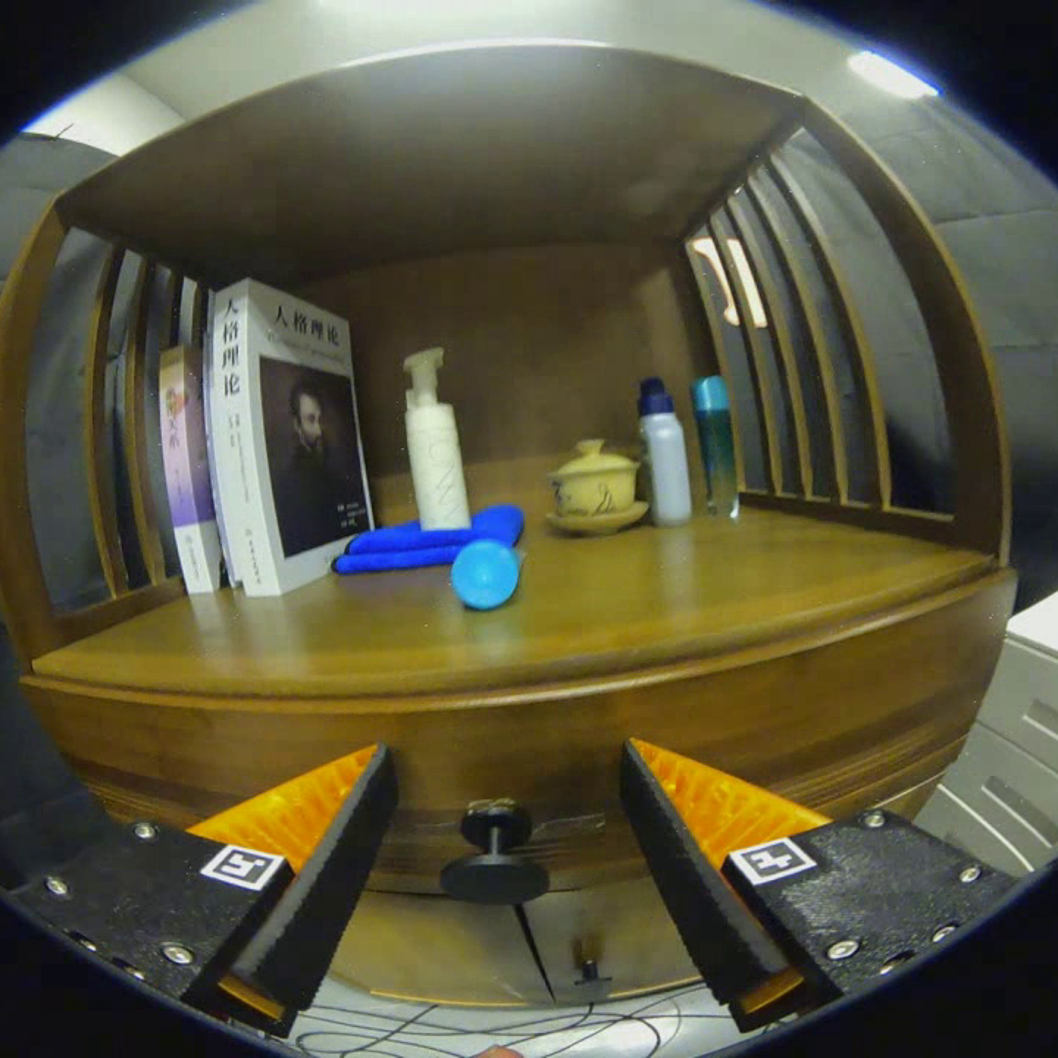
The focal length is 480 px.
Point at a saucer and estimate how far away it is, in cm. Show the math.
Pixel: (582, 523)
Opposite edges: (554, 526), (643, 514)
Span in pixels = √((643 - 554)² + (526 - 514)²) = 90 px
Physical span ≈ 7.3 cm
Distance = focal length × physical span / span in pixels = 480 × 7.3 / 90 = 38.9 cm
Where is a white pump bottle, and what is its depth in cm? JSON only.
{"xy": [425, 416], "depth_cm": 38.0}
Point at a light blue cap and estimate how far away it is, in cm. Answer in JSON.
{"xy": [484, 575], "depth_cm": 22.3}
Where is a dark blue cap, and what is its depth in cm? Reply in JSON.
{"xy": [654, 398], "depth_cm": 36.7}
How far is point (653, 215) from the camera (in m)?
0.365
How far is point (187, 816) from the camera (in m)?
0.162
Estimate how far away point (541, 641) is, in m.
0.174
